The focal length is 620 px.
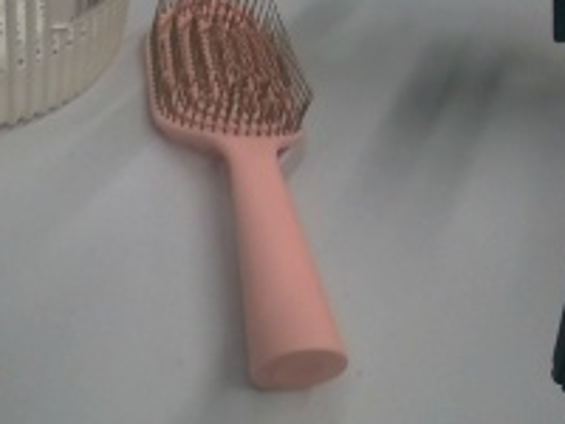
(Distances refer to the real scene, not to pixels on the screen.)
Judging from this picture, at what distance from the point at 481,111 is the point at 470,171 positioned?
0.058m

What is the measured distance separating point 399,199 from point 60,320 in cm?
16.3

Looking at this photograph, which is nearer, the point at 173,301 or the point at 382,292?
the point at 173,301

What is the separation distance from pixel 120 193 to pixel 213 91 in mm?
73

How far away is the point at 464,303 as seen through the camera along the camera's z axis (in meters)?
0.256

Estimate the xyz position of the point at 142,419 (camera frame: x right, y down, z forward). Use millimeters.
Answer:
(-44, 65, 187)

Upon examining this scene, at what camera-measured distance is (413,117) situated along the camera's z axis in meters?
0.341

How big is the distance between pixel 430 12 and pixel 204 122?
23.4 centimetres

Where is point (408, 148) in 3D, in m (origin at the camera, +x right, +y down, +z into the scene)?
(0.062, -0.032, 0.320)

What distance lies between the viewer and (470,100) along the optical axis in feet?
1.202

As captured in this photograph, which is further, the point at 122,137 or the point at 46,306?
the point at 122,137

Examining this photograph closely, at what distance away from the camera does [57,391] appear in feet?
0.606

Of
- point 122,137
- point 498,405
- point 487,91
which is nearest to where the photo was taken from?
point 498,405

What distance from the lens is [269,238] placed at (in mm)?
217

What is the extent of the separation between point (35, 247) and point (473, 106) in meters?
0.255

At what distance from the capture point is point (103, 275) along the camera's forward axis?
0.718 feet

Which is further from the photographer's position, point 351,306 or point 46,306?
point 351,306

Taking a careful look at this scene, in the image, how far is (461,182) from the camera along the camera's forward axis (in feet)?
1.024

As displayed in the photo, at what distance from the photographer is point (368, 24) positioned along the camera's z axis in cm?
40.1

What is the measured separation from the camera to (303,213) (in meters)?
0.269

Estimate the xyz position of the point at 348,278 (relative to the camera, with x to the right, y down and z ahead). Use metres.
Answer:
(0.026, 0.027, 0.250)

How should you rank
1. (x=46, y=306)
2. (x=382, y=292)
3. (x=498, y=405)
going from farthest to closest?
1. (x=382, y=292)
2. (x=498, y=405)
3. (x=46, y=306)

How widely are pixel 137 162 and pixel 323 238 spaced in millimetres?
87
